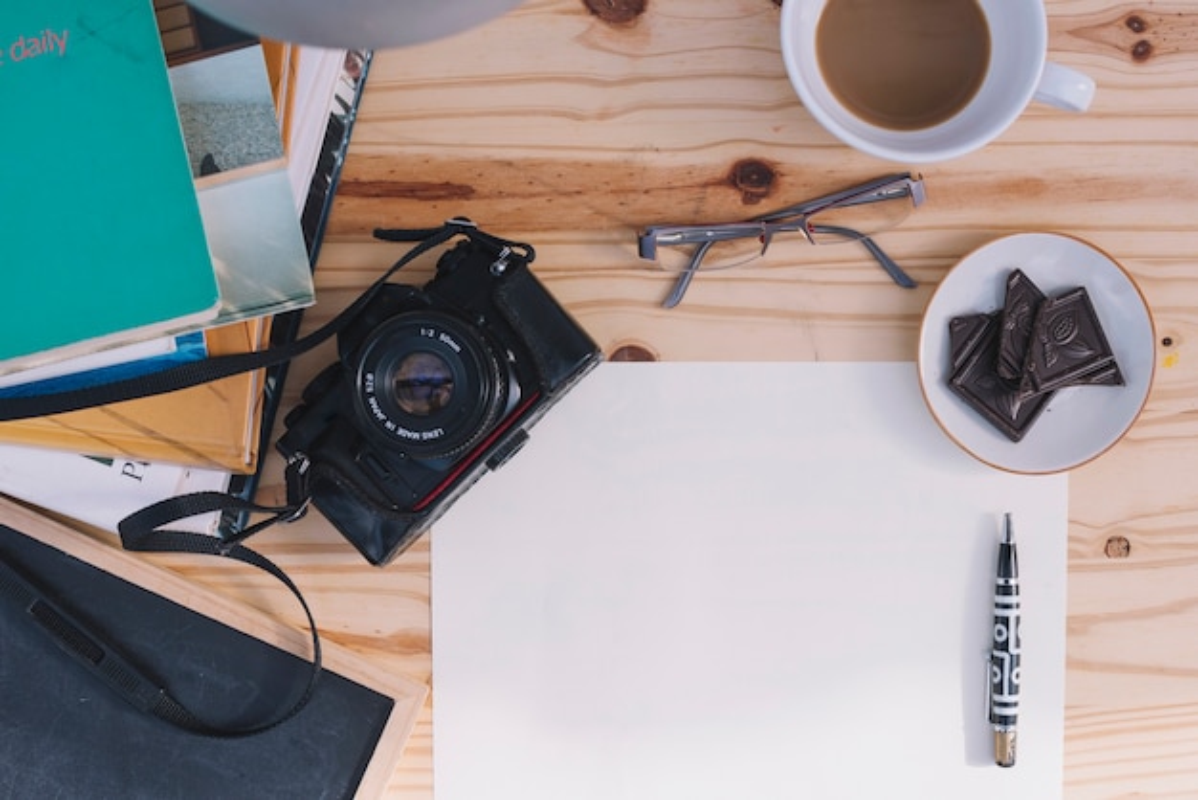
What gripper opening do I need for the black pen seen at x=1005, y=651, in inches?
0.6 inches.
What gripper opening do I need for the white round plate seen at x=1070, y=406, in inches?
4.3 inches.
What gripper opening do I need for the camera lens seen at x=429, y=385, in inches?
2.5 inches.
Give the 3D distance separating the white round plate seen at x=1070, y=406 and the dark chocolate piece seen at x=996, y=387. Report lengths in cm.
3.8 centimetres.
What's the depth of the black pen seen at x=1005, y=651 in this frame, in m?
0.800 metres.
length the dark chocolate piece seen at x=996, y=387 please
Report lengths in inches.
1.8 inches.
